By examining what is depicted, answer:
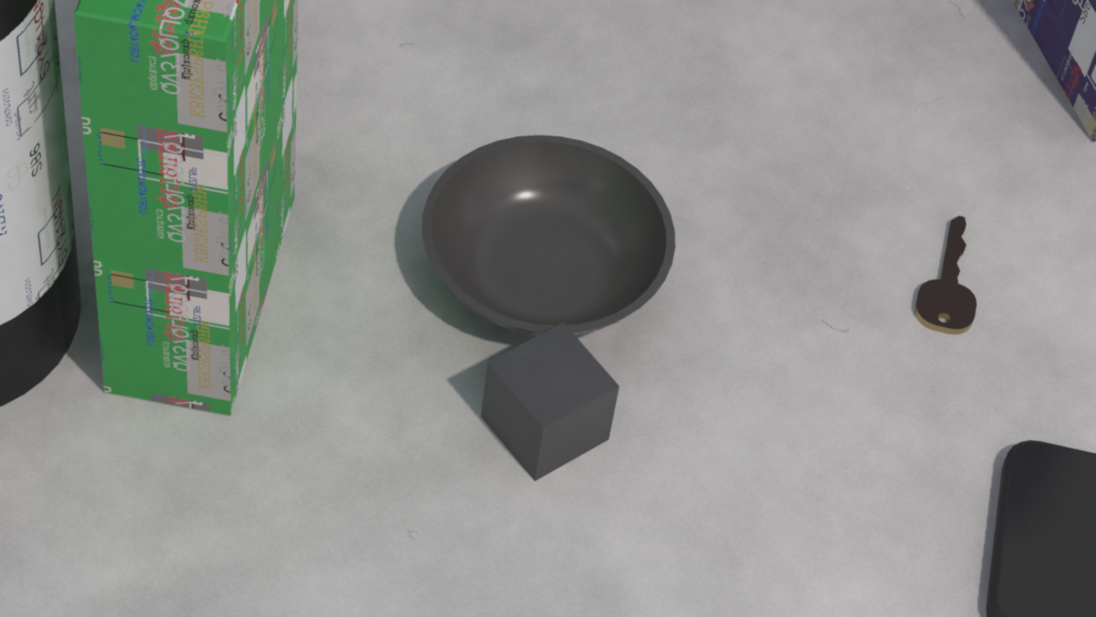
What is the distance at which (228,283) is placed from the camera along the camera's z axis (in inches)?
28.82

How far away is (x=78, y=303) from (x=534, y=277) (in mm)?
147

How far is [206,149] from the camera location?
2.253 ft

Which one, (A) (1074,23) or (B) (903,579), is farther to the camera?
(A) (1074,23)

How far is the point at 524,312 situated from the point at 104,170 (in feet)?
0.553

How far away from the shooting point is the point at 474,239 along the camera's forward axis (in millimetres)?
832

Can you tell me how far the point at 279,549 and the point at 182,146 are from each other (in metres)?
0.138

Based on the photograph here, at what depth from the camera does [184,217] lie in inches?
28.00

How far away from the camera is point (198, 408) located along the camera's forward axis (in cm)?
78.5

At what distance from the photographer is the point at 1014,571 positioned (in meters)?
0.768

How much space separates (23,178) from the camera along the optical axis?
2.336ft

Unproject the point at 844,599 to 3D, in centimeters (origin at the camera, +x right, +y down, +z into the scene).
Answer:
(9.0, 8.9, 76.6)

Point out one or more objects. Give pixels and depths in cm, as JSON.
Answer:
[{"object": "box", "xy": [185, 185], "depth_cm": 70.0}, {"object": "bowl", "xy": [548, 234], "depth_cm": 83.7}]

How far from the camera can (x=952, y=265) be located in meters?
0.847

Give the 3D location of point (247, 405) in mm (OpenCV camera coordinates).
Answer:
(-94, 30, 789)

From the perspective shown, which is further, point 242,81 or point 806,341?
point 806,341

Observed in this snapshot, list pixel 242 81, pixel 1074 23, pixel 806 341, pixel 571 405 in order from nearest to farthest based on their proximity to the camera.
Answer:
1. pixel 242 81
2. pixel 571 405
3. pixel 806 341
4. pixel 1074 23

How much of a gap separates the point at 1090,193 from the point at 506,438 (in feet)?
0.774
